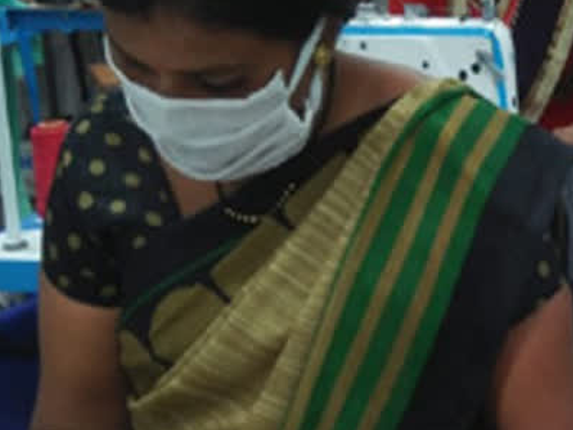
(1) How much larger is the depth of the spool of thread at (45,157) than that of the white face mask at (229,123)? Use a full sentence.
Solution: The distance from the camera to the spool of thread at (45,157) exceeds that to the white face mask at (229,123) by 47 centimetres.
(2) What's the z-distance of the spot at (162,372) from the camera? Tell me briefly.
Solution: The spot at (162,372) sits 150 centimetres from the camera.
(3) Range to the spot at (291,83)? Use a full sentence.
Solution: From the viewpoint of this photo, the spot at (291,83) is 143 centimetres away.
(4) distance from camera to the spot at (146,322)? Use a full sentence.
Solution: In this image, the depth of the spot at (146,322) is roughly 149 centimetres.
(5) Distance from the white face mask at (229,123) to the spool of thread at (45,157)? Use a full sentence.
Solution: A straight line from the spool of thread at (45,157) to the white face mask at (229,123) would be 53 centimetres long.
